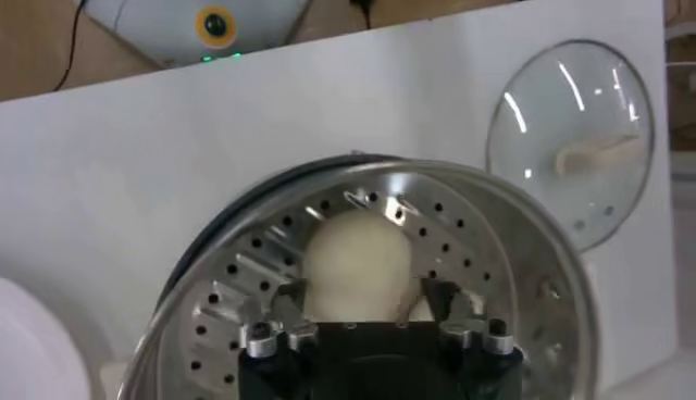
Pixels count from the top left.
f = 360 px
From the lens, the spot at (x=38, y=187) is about 32.1 centimeters away.
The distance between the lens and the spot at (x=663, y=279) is 58.1 centimeters.
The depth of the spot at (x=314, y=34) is 104.9 centimeters.
